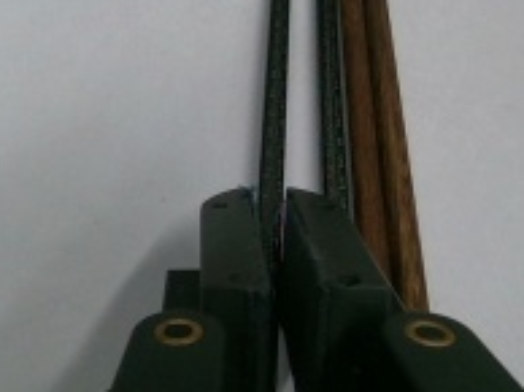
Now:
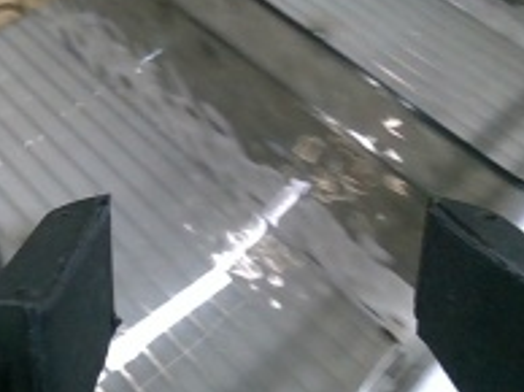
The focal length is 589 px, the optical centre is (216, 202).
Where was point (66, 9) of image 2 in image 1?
out of view
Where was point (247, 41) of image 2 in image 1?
out of view
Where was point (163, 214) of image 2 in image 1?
out of view
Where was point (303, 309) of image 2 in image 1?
out of view
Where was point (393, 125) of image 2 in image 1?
out of view
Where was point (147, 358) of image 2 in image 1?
out of view
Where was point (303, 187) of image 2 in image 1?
out of view
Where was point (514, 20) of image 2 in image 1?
out of view
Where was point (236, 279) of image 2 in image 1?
out of view
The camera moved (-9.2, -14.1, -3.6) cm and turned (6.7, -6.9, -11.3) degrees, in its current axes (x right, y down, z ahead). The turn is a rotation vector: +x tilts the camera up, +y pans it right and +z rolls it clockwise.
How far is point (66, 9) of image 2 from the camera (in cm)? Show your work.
Match in image 1: out of view, so can't triangulate
Depth by eye ≈ 26.4 cm
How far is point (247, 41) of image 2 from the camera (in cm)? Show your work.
Match in image 1: out of view, so can't triangulate
Depth by eye ≈ 19.8 cm
